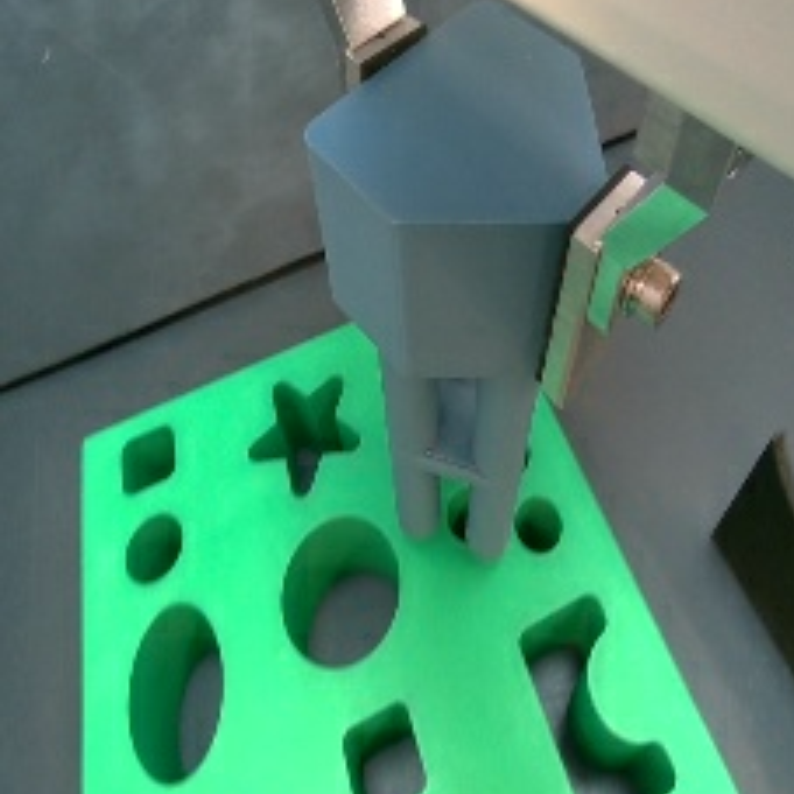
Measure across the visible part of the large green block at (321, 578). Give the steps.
Physical size ≈ 24.1 cm
Edges: (85, 578), (631, 578)
Apparent size = 631 − 85 = 546 px
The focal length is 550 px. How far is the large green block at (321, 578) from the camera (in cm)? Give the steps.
Depth = focal length × physical size / apparent size = 550 × 24.1 / 546 = 24.3 cm
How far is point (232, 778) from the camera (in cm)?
20.5
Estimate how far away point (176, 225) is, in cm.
36.7
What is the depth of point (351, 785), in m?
0.206
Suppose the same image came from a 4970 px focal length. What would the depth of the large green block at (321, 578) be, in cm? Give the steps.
Depth = focal length × physical size / apparent size = 4970 × 24.1 / 546 = 219.4 cm
